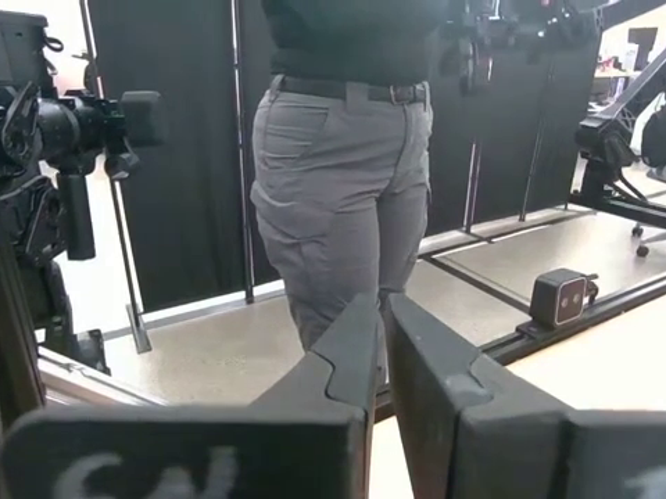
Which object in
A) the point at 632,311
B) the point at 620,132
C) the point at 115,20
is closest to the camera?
the point at 632,311

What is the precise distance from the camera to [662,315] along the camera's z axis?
0.46 metres

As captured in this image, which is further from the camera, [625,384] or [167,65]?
[167,65]

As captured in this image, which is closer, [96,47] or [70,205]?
[70,205]

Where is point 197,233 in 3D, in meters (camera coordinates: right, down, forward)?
(-0.475, -0.056, 1.586)

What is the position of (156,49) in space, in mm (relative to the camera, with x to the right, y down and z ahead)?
(-521, -591, 1321)

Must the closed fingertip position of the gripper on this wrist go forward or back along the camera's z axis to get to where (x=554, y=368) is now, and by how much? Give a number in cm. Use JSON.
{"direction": "forward", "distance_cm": 26.9}

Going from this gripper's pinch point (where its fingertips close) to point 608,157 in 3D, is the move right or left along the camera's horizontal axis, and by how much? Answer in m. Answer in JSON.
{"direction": "right", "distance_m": 0.512}

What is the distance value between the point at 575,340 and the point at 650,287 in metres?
0.19

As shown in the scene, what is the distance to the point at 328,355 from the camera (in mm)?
73

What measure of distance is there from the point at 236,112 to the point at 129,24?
388 millimetres

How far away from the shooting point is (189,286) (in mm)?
1639

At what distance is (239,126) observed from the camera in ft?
4.96

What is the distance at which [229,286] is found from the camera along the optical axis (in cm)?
171.2

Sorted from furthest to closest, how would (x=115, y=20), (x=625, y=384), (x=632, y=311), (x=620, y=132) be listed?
(x=115, y=20)
(x=620, y=132)
(x=632, y=311)
(x=625, y=384)

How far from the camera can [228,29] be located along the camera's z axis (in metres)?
1.40

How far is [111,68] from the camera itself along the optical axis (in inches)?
50.74

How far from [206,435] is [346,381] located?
0.109 feet

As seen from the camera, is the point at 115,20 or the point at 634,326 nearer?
the point at 634,326

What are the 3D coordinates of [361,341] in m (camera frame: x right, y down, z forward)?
(0.005, 0.016, 0.079)

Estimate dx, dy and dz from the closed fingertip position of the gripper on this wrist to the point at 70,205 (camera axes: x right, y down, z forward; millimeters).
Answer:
(-258, -60, 313)

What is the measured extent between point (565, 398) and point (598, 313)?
16.9 cm

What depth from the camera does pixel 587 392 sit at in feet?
1.14

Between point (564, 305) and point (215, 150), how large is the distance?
128.8cm

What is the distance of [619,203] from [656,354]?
1.916 ft

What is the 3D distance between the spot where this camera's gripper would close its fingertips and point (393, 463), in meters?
0.22

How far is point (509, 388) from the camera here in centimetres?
6.3
